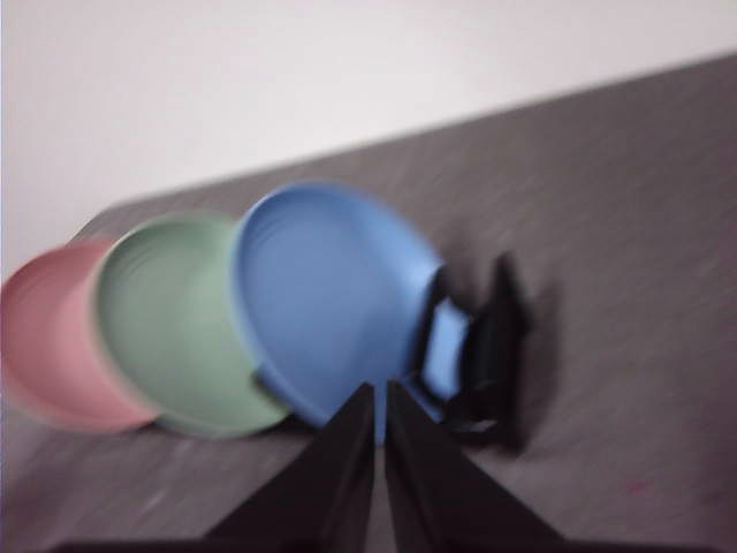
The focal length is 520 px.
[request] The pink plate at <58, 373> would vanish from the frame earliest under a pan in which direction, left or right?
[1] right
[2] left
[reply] [1] right
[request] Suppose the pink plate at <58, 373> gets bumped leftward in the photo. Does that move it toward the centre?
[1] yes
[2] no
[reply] [2] no
